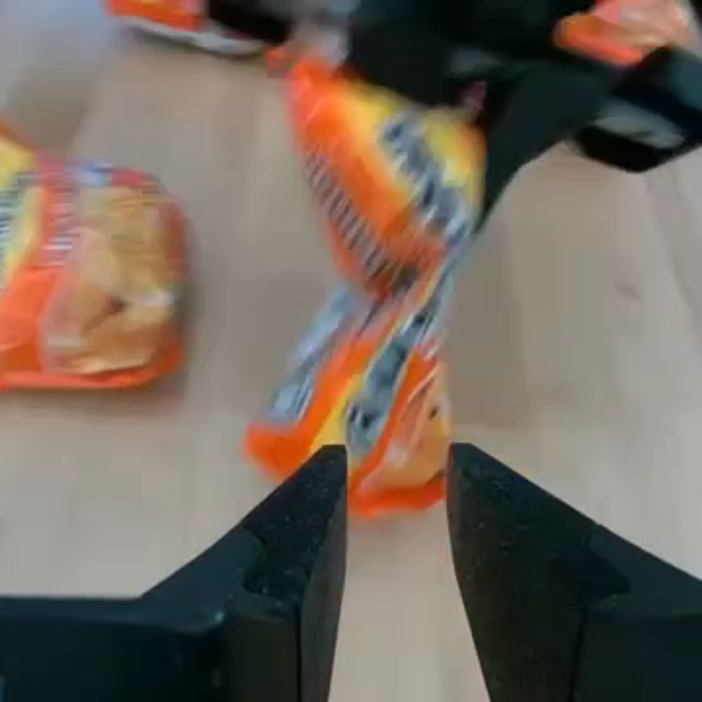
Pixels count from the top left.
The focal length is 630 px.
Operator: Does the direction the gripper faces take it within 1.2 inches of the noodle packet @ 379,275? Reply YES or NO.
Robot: YES
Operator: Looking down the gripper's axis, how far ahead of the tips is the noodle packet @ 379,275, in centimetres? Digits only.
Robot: 8.3
